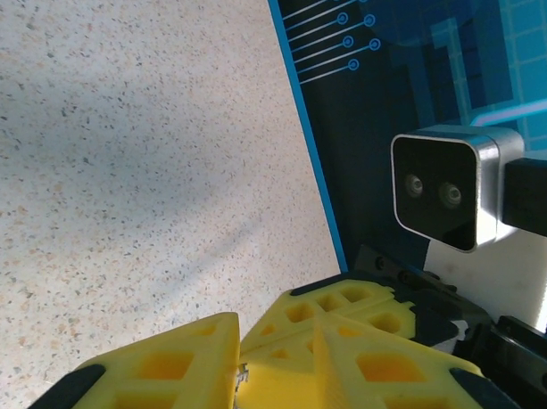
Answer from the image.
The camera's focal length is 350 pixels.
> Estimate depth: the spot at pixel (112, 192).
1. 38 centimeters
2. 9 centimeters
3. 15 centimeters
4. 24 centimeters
4
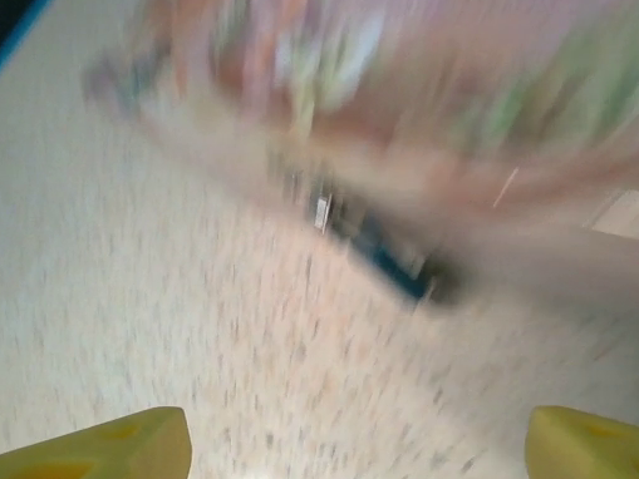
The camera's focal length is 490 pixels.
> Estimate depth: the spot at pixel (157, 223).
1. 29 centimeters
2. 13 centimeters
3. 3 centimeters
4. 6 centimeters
1
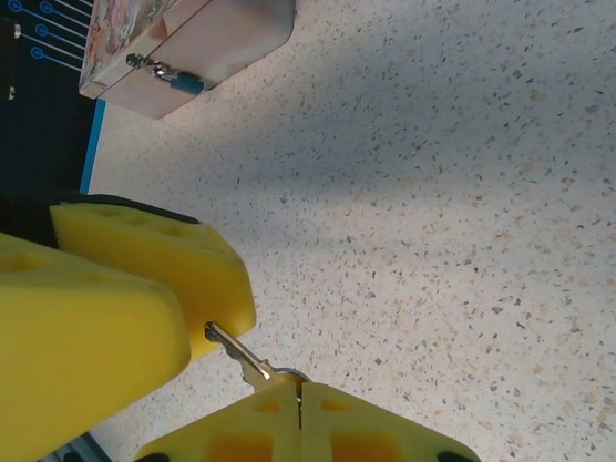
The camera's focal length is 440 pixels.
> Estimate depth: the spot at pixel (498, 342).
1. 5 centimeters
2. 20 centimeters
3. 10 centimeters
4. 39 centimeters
2
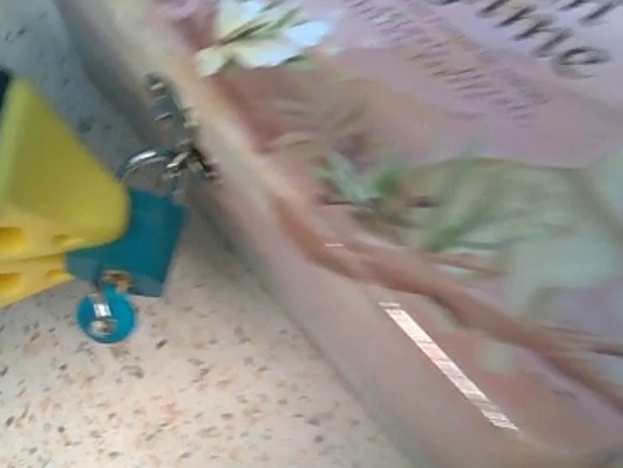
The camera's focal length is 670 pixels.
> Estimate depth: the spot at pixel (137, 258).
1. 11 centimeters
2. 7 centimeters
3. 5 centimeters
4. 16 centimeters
4
